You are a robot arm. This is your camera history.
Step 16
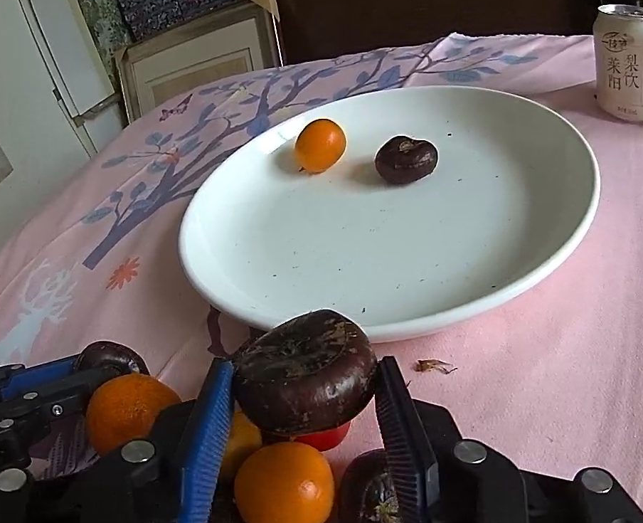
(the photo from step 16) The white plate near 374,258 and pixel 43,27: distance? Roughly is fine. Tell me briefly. roughly 148 cm
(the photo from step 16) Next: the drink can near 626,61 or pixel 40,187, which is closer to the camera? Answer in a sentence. That would be the drink can near 626,61.
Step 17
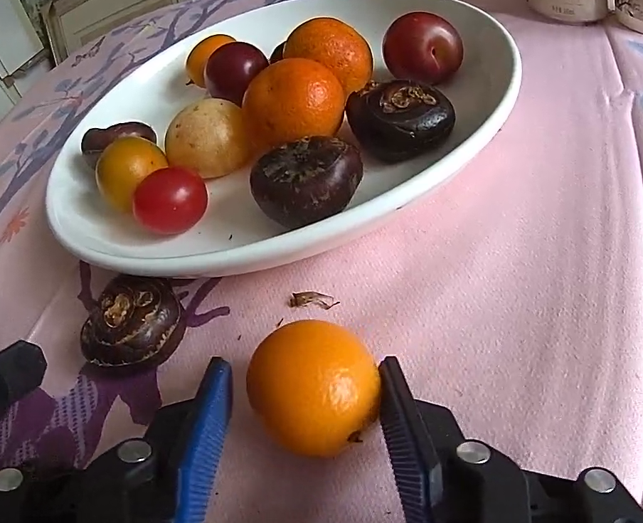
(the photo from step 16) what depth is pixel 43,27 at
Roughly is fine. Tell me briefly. Estimated at 108 cm.
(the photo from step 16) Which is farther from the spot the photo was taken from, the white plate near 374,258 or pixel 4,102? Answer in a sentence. Pixel 4,102 is further away.
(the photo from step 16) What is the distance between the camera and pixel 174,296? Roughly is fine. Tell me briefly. Estimated at 27 cm.
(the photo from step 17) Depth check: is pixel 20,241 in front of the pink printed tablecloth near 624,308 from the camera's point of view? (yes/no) No.
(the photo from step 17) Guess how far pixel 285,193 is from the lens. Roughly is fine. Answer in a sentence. That's 15 cm.
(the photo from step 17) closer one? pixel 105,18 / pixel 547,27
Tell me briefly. Closer: pixel 547,27
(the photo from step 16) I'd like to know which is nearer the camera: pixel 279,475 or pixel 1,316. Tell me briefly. Pixel 279,475.
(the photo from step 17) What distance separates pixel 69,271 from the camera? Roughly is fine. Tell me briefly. Around 20 cm.
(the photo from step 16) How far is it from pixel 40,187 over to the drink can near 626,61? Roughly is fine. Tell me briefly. About 149 cm apart.
